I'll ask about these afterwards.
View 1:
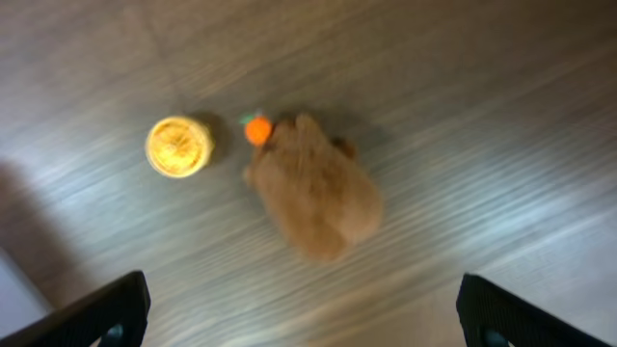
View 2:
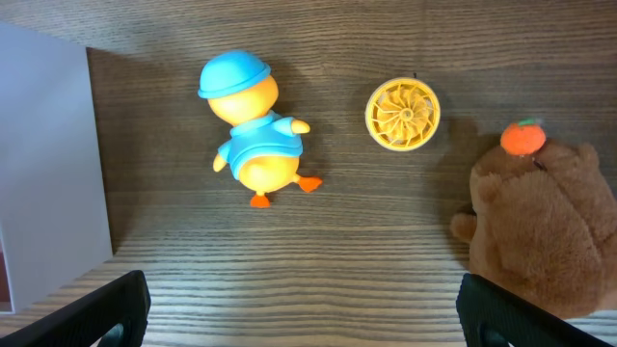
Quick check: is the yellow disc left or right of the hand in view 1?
left
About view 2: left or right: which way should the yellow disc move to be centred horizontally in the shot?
left
